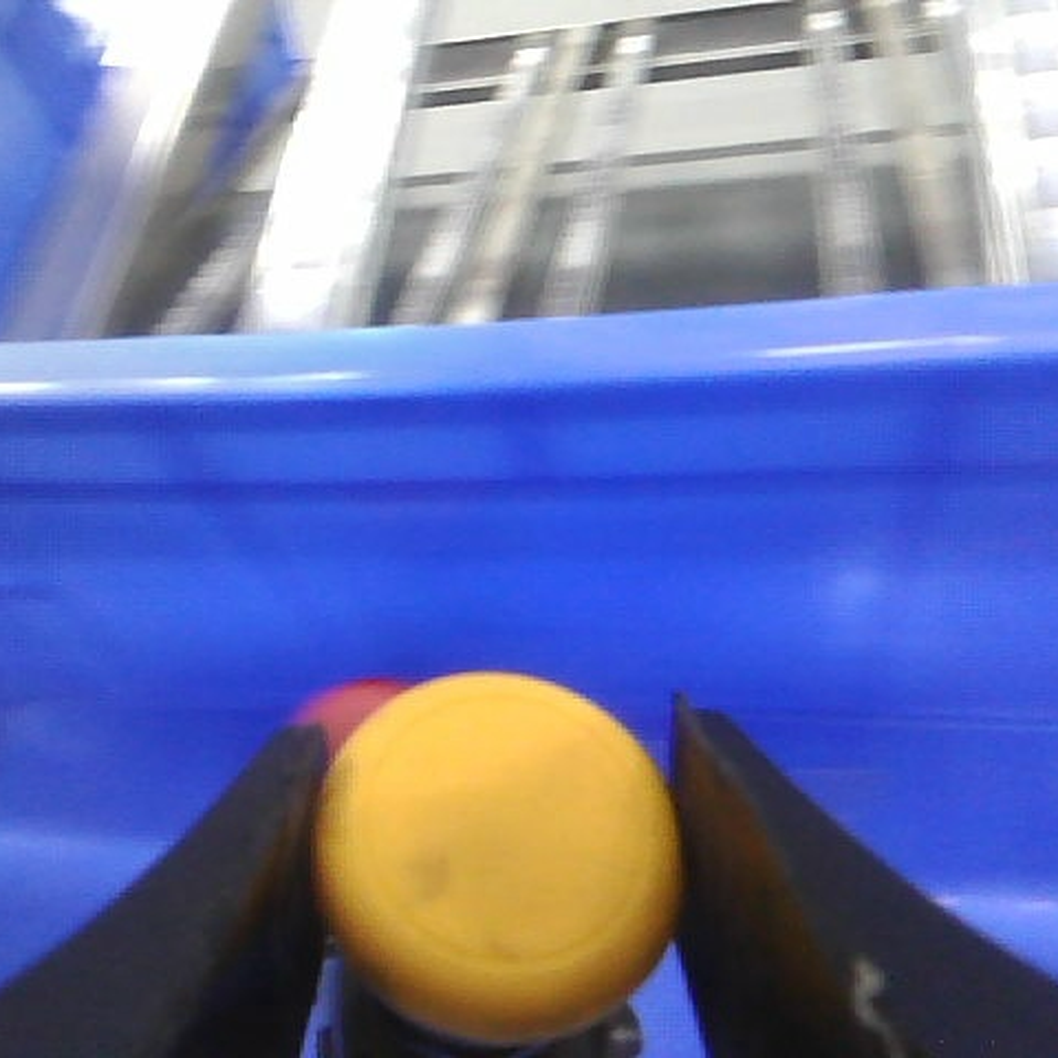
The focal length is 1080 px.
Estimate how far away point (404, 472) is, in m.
0.220
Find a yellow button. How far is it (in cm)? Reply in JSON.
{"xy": [497, 843], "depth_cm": 10.3}
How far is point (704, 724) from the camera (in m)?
0.109
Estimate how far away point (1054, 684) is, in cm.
27.4
